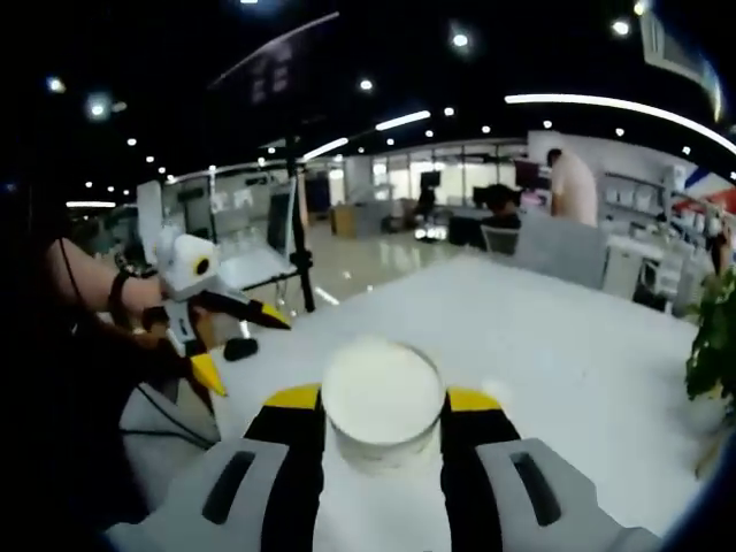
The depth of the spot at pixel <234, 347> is 0.51 meters.
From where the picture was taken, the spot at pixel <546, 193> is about 2.36 meters away.
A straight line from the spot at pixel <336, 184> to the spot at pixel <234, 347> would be 5.78 meters long.
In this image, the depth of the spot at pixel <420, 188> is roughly 4.80 meters.
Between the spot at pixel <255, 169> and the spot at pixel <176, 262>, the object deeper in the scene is the spot at pixel <255, 169>.
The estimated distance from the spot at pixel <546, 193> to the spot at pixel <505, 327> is 2.74 meters.
